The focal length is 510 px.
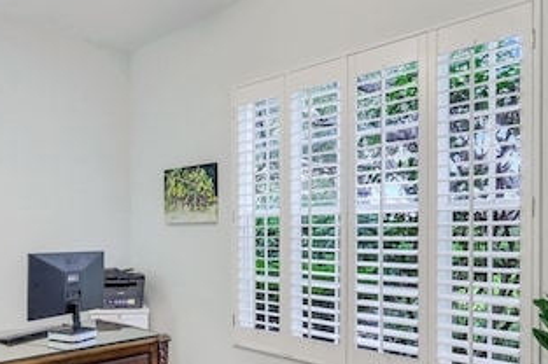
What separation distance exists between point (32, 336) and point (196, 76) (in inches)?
97.2

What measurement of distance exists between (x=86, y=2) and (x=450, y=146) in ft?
8.69

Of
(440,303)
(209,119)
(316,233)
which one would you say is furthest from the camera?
(209,119)

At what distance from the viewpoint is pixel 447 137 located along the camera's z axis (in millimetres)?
2845

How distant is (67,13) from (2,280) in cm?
212

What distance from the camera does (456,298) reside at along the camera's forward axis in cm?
272

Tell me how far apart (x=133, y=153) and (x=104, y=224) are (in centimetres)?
74

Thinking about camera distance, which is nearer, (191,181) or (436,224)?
(436,224)

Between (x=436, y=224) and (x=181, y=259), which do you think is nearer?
(x=436, y=224)

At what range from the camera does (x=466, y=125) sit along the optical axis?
110 inches

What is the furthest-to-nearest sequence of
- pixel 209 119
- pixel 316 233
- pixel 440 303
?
pixel 209 119, pixel 316 233, pixel 440 303

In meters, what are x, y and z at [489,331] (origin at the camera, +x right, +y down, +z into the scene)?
(1.01, 0.74, 2.62)

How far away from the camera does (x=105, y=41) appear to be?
174 inches

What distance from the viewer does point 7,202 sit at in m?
3.64

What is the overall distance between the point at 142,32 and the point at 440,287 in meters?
3.07

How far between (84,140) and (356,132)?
93.7 inches

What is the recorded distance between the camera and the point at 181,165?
417cm

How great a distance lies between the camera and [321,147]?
3.33 meters

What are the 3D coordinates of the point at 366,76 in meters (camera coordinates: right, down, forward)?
(0.49, -0.59, 3.18)

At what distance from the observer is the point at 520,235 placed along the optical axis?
2.61m

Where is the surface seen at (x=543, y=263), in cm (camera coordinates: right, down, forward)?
(119, 39, 257)

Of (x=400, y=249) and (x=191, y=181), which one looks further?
(x=191, y=181)

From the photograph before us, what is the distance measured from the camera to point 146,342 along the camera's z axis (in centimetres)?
260
